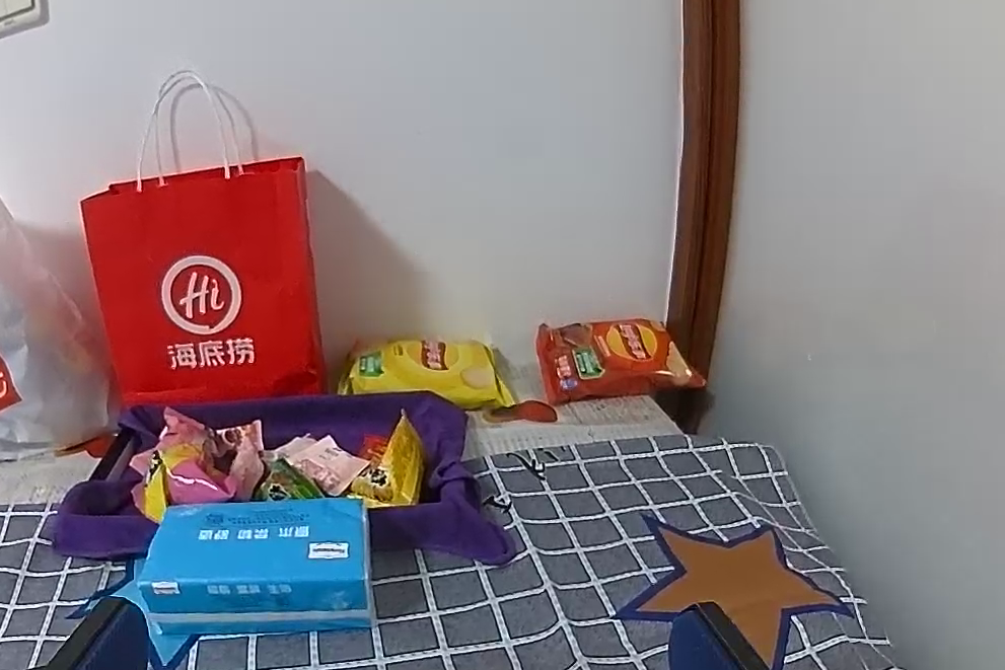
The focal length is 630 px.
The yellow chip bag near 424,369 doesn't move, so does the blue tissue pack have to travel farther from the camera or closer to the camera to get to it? farther
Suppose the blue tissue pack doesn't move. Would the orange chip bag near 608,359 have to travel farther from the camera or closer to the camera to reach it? closer
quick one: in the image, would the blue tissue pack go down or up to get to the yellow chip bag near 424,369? up
